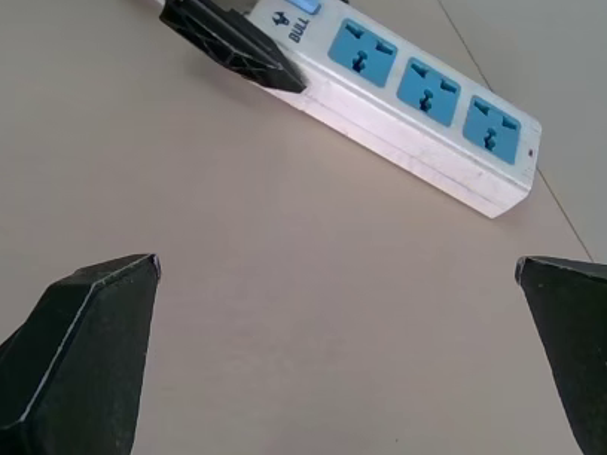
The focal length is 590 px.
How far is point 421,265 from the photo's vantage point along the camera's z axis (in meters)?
0.31

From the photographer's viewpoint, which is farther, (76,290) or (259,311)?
(259,311)

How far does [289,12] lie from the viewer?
0.30 m

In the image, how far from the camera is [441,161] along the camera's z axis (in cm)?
31.9

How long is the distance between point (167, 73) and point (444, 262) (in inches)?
6.93

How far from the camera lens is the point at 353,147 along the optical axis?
327 mm

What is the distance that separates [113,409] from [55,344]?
0.02 metres

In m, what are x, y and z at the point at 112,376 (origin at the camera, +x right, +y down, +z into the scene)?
(-0.026, 0.020, 0.080)

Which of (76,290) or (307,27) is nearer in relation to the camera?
(76,290)

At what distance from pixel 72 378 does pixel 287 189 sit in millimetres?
235

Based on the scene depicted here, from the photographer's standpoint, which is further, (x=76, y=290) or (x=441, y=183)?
(x=441, y=183)

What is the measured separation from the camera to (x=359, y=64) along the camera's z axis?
0.31 m

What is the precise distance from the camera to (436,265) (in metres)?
0.32

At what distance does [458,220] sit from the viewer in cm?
33.7

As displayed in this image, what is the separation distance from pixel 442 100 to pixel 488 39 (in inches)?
5.18

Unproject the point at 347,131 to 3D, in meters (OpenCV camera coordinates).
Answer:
(0.024, -0.052, 0.320)

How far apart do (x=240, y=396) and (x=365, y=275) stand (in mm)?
89

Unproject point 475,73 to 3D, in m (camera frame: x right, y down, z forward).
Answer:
(0.116, -0.104, 0.397)

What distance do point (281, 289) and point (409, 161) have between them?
0.11 meters

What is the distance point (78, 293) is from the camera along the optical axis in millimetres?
74

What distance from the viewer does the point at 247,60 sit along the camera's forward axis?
28.2 cm
